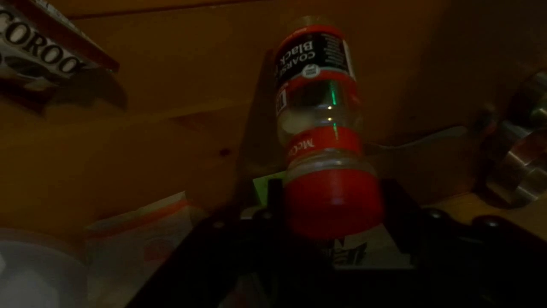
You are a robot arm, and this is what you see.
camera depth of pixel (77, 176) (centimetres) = 27
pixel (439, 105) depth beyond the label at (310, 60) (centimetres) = 15
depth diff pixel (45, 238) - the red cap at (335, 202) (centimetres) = 15
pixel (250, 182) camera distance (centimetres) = 33
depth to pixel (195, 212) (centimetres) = 31
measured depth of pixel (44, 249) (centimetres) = 28
